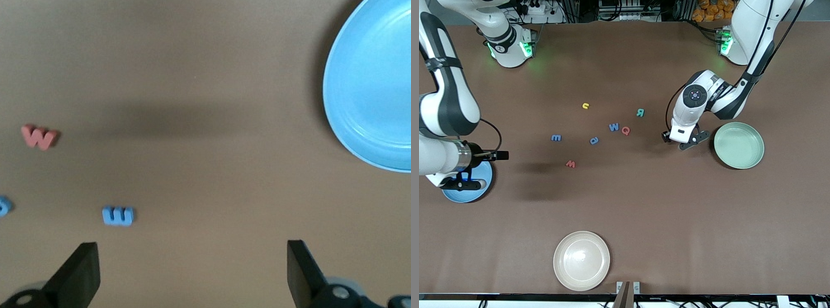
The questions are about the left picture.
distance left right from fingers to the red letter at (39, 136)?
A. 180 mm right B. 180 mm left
B
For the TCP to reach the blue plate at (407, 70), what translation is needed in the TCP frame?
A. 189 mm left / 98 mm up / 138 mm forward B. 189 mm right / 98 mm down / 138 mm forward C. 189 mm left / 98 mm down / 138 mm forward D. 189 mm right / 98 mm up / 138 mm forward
D
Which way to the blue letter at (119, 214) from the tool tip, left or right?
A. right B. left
B
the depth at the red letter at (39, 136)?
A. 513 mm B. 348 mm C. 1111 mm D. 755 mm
B
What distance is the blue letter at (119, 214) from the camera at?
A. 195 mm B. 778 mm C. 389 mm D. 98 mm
C
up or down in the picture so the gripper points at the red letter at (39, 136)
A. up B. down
A
